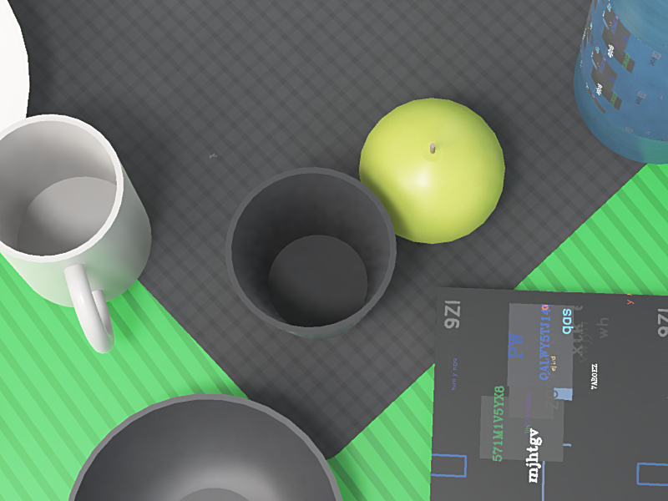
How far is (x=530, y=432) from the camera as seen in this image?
0.928 metres

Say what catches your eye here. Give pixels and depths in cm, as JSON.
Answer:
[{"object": "cup", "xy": [311, 251], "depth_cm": 96.3}]

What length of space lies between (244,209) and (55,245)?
4.96 inches

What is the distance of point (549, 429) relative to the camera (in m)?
0.928

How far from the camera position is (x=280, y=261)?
96.3 cm

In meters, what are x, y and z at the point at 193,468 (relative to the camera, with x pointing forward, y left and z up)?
(0.938, 0.070, -0.109)

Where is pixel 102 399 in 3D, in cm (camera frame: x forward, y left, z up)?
(95.5, 11.8, -7.6)

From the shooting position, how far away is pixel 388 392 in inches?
37.32

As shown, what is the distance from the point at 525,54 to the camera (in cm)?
98.9

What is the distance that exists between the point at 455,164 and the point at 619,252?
0.112 metres

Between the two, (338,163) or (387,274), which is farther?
(338,163)

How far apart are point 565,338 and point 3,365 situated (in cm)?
28.7

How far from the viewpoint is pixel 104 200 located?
0.974 m

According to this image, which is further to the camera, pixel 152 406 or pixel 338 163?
pixel 338 163

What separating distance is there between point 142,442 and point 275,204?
13.4 centimetres

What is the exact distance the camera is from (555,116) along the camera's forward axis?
0.980 m

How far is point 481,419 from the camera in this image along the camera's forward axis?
3.054ft
